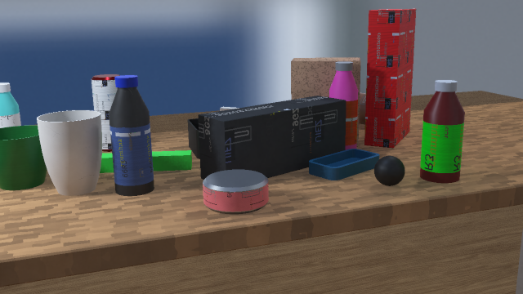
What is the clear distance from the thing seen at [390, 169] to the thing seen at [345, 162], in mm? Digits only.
44

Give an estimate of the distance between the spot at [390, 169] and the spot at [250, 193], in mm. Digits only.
208

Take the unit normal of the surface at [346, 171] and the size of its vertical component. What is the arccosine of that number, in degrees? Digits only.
89

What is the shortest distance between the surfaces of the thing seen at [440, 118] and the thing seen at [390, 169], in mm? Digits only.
40

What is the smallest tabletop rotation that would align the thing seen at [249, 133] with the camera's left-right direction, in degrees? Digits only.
39

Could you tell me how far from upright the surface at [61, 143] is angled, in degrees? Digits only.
2

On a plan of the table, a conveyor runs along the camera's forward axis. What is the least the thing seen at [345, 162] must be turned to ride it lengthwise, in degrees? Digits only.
49

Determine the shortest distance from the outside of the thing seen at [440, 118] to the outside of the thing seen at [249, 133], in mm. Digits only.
140

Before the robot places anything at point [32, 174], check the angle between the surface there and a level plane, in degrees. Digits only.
74

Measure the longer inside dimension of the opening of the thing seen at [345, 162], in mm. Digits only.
103

